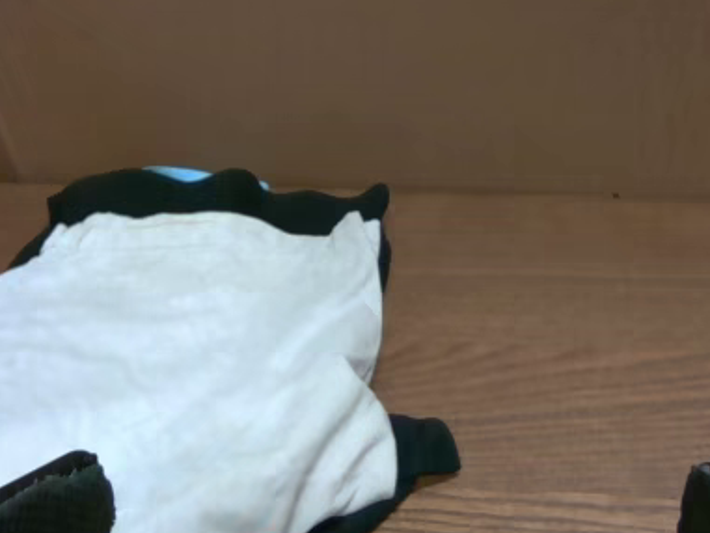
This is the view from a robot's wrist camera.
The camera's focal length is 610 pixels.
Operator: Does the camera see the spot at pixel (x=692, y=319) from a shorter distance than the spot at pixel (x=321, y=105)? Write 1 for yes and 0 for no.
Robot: 1
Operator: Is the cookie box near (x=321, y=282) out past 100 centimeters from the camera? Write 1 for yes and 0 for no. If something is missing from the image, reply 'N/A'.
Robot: N/A
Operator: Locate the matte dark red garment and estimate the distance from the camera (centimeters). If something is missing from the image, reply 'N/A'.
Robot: N/A
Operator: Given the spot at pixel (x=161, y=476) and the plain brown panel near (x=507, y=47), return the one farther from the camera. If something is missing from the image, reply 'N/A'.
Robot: plain brown panel near (x=507, y=47)
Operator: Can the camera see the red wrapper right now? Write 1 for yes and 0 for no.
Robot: 0
